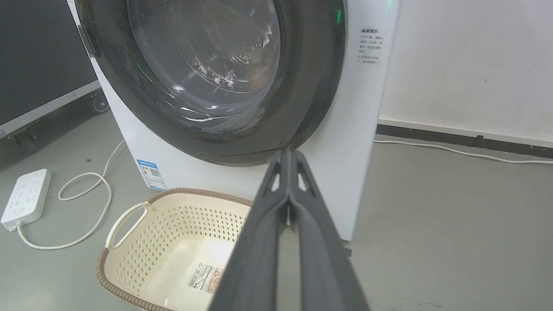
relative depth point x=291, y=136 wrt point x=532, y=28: -22.6 centimeters
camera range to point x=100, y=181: 87.1 centimeters
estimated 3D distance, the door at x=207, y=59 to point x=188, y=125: 13.8 centimeters
